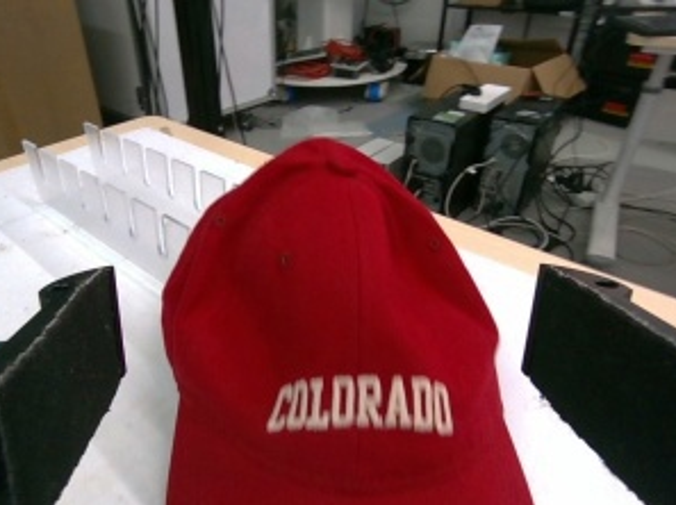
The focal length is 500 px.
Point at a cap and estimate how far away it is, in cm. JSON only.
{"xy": [335, 365], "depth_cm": 19.8}
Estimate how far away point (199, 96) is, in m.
1.52
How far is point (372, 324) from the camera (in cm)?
19.9
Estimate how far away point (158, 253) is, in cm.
36.6
